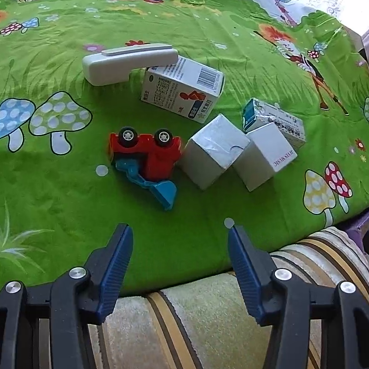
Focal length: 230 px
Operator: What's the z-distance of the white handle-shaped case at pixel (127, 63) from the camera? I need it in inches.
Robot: The depth of the white handle-shaped case at pixel (127, 63) is 6.9 in.
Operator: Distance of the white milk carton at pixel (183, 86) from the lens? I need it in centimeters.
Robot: The white milk carton at pixel (183, 86) has a depth from the camera of 19.1 cm.
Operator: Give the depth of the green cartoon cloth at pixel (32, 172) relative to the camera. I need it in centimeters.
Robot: In camera coordinates, the green cartoon cloth at pixel (32, 172) has a depth of 15.6 cm.
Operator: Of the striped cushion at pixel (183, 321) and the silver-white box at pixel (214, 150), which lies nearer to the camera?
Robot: Between the silver-white box at pixel (214, 150) and the striped cushion at pixel (183, 321), the nearer to the camera turns out to be the striped cushion.
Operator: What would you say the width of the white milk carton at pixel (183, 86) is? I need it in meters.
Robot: The breadth of the white milk carton at pixel (183, 86) is about 0.067 m.
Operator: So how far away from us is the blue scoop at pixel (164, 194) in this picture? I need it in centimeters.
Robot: The distance between the lens and the blue scoop at pixel (164, 194) is 16.6 cm.
